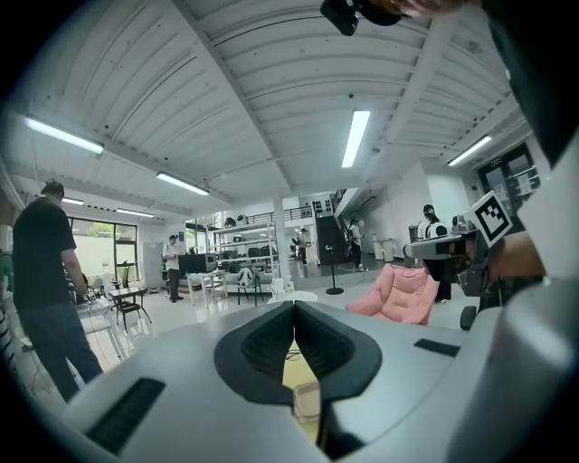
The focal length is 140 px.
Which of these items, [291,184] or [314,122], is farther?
[291,184]

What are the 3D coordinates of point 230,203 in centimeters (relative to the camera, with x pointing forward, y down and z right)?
(403.5, -92.9, -193.4)

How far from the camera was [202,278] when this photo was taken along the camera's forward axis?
271.1cm

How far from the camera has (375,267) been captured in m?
3.635

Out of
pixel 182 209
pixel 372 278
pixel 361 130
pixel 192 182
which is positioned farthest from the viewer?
pixel 182 209

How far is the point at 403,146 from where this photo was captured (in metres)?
1.995

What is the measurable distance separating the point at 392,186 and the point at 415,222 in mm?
1446

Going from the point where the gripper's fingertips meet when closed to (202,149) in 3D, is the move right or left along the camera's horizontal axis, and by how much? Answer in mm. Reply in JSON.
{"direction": "left", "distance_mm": 1527}

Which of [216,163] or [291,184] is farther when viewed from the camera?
[291,184]

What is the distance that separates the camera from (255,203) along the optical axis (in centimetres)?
407.1

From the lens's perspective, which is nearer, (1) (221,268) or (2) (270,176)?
(2) (270,176)

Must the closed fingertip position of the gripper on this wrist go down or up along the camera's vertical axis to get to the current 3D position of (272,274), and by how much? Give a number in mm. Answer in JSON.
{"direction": "down", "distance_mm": 942}

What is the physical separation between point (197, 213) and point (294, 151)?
4009 millimetres

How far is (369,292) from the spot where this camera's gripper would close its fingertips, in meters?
1.521

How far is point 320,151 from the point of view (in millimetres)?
2329

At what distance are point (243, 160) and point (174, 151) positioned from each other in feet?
4.196

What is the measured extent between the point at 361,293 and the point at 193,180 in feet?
15.250

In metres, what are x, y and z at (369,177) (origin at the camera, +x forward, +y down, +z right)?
(3.397, -1.574, 2.187)

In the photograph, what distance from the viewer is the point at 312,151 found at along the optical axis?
7.513 ft

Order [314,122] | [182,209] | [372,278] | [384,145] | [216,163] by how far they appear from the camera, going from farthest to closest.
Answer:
1. [182,209]
2. [372,278]
3. [216,163]
4. [384,145]
5. [314,122]

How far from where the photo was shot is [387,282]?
48.49 inches

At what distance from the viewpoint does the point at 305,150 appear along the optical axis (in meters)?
2.325

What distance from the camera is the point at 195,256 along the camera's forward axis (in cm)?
290.6

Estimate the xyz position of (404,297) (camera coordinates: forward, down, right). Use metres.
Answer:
(1.006, 0.603, 1.067)

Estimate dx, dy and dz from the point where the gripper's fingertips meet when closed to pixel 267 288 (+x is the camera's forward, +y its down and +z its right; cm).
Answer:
(329.6, 140.4, -64.9)

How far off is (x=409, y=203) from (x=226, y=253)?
17.438 feet

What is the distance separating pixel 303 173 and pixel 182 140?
2.568m
